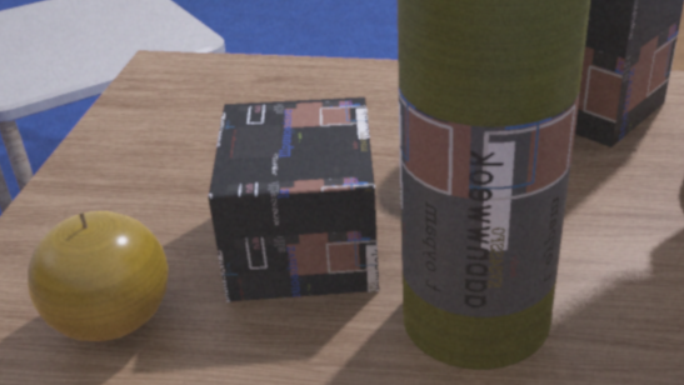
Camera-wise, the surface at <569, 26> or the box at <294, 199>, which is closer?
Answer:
The surface at <569, 26>.
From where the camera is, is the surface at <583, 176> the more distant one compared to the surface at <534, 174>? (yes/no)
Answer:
Yes.
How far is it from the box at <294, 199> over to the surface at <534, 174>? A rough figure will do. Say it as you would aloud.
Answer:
Fifteen centimetres.
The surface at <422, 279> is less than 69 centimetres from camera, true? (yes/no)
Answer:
Yes.
